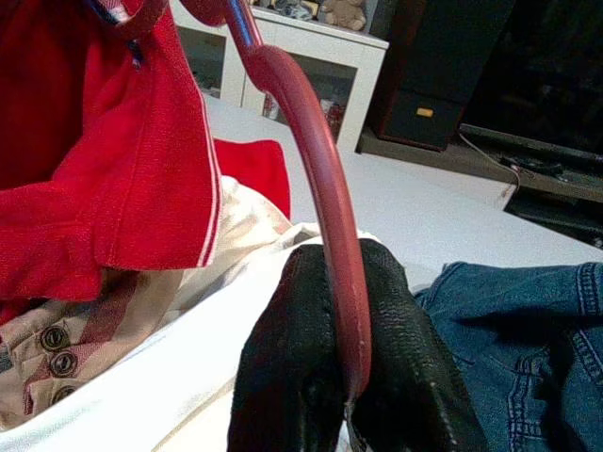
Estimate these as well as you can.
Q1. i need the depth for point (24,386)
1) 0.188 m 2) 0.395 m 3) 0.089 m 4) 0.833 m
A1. 1) 0.188 m

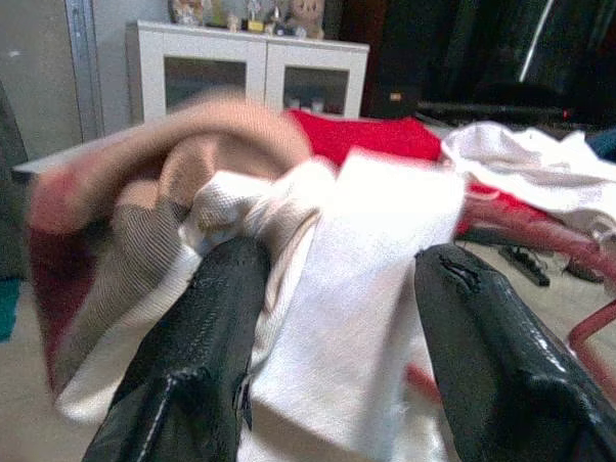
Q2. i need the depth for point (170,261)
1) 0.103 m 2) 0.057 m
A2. 1) 0.103 m

